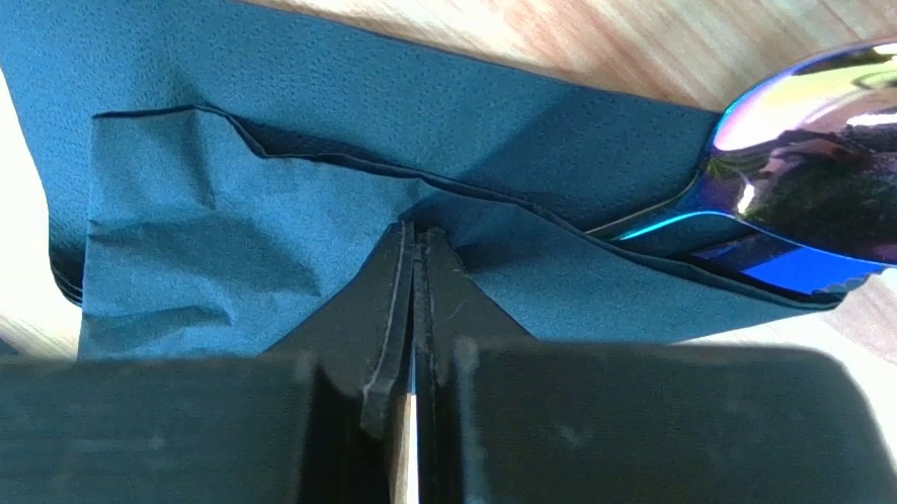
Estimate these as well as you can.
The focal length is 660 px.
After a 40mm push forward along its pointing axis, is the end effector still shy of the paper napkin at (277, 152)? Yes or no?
No.
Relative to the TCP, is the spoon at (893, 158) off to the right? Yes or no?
Yes.
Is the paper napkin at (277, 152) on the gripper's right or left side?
Left.
